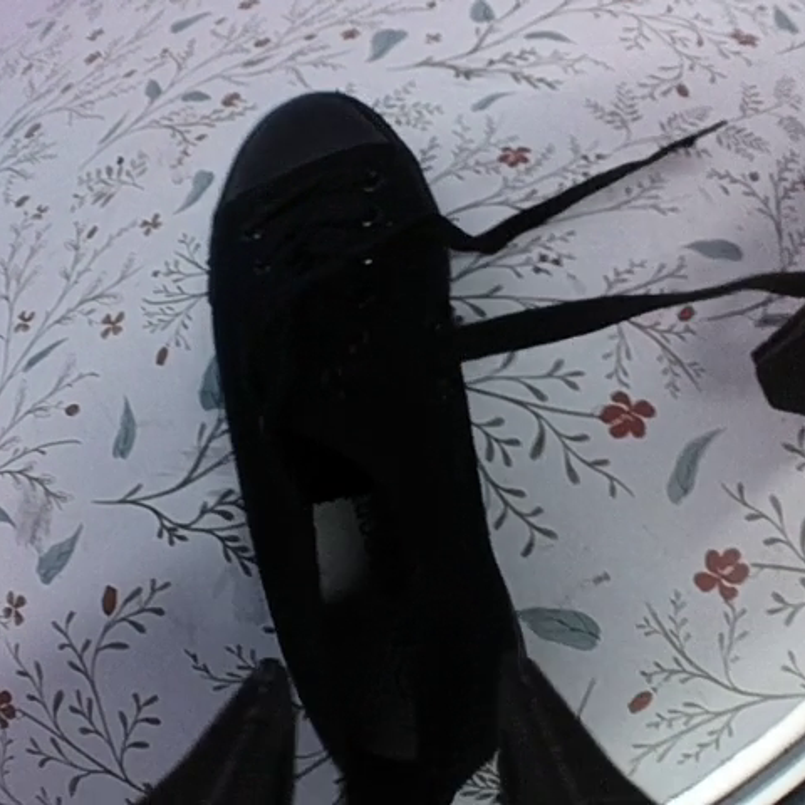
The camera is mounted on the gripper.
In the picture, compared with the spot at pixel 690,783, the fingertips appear higher.
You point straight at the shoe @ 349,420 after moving 14 mm to the left and 5 mm up.
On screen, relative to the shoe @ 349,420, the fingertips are lower.
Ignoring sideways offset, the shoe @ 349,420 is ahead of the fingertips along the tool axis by 93 mm.
